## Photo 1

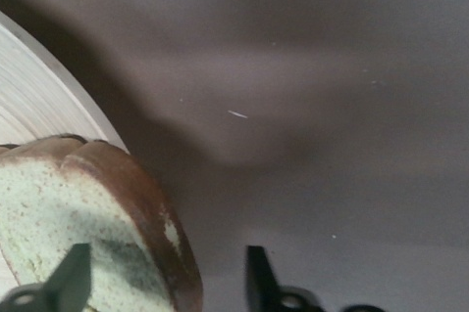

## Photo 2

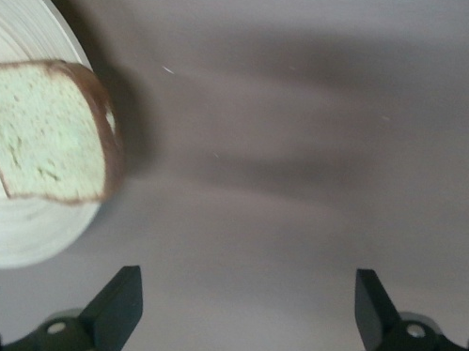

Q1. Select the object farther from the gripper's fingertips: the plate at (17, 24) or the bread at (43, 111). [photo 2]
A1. the plate

